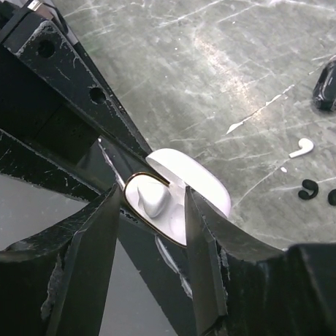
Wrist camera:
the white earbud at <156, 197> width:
1.5 cm
